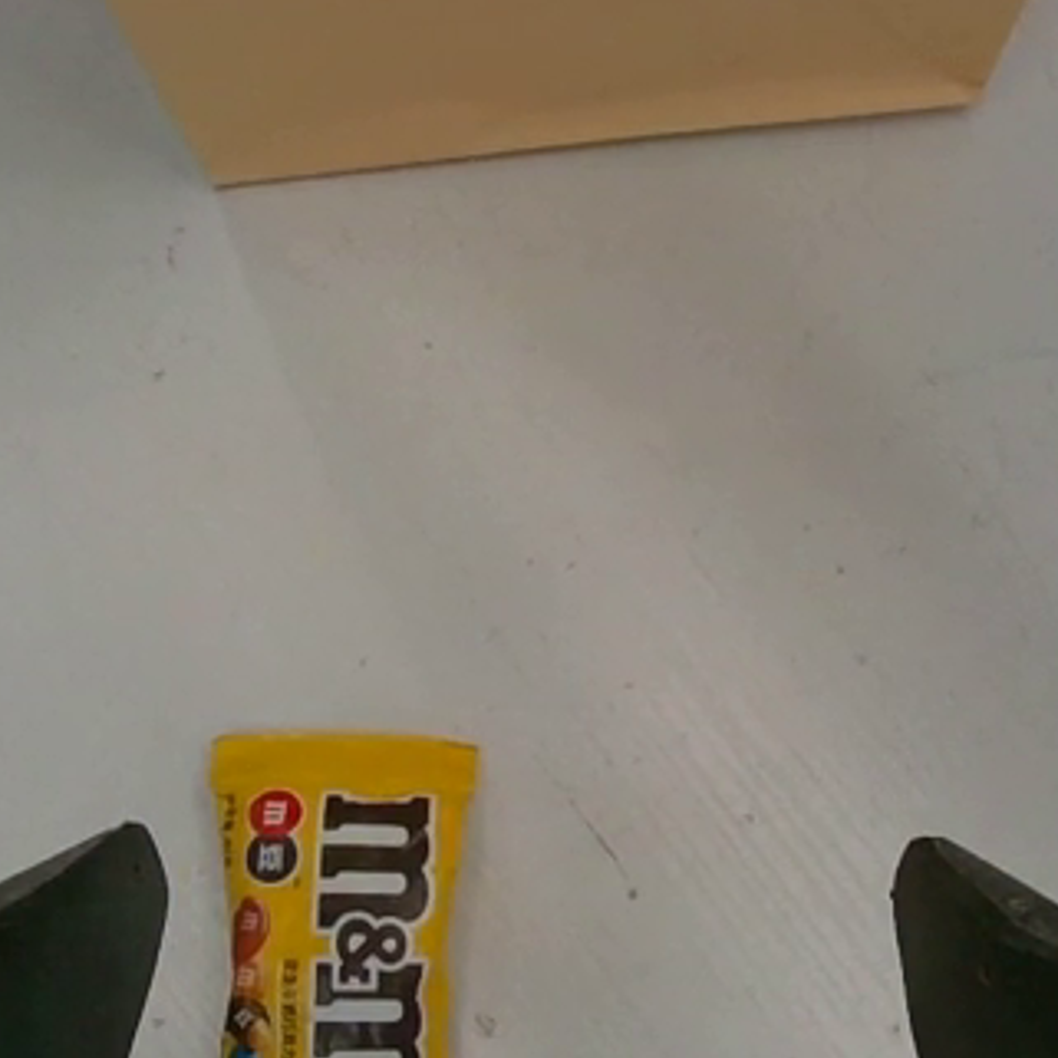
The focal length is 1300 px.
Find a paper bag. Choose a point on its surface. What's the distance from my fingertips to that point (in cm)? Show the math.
Where the fingertips would meet: pixel (526, 865), depth ≈ 14.9 cm
Paper bag: pixel (311, 41), depth ≈ 29.1 cm
Ahead = object depth - fingertip depth = 29.1 - 14.9 = 14.2 cm
Right of the fingertips ≈ -5.5 cm
Down from the fingertips ≈ -17.1 cm
Distance = √(ahead² + right² + down²) = √(14.2² + (-5.5)² + (-17.1)²) = 22.9 cm
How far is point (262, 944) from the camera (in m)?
0.295
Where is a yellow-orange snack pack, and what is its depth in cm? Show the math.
Pixel: (341, 825)
Edges: (229, 1028), (447, 1033)
Span in the image = √((447 - 229)² + (1033 - 1028)²) = 218 px
Actual span ≈ 4.9 cm
Depth = focal length · actual span / span in the image = 1300 · 4.9 / 218 = 29.2 cm
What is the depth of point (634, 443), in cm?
33.7
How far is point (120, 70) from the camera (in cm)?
35.2
